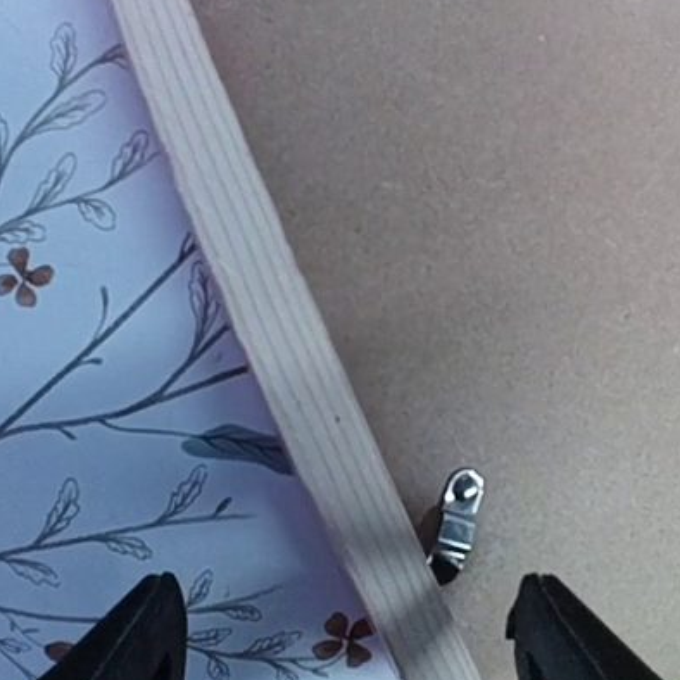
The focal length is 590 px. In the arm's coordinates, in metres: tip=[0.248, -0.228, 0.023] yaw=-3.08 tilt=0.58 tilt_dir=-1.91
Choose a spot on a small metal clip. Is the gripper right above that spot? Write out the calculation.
Small metal clip: at (463, 494)
Spot straight below the gripper: (323, 564)
Gap right in the image ≈ 0.031 m
Gap up in the image ≈ 0.013 m
Image right, in the arm's axes = (cos(yaw), sin(yaw)) = (cos(-3.08), sin(-3.08)) = (-0.998, -0.062)
Image up, in the arm's axes = (-sin(yaw), cos(yaw)) = (0.062, -0.998)
Move = gap right · image right + gap up · image up = 0.031 · (-0.998, -0.062) + 0.013 · (0.062, -0.998) = (-0.030, -0.015) m
Target = tip + move = (0.248, -0.228) + (-0.030, -0.015) = (0.218, -0.243) m
Distance to move = √((-0.030)² + (-0.015)²) = 0.034 m
Lined up (within 0.02 m)? 0.034 ≥ 0.02, so no
